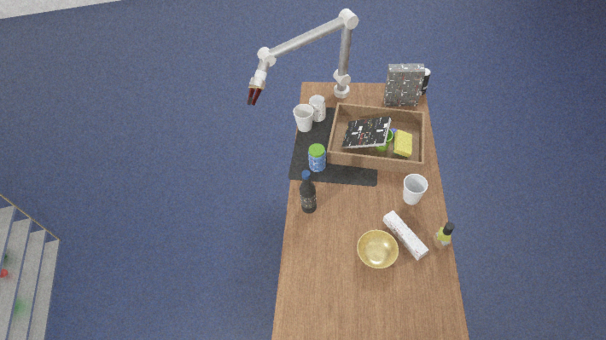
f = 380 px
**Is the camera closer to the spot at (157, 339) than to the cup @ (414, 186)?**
No.

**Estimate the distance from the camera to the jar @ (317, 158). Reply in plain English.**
1.52 meters or so.

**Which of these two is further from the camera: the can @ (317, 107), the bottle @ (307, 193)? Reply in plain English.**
The can is more distant.

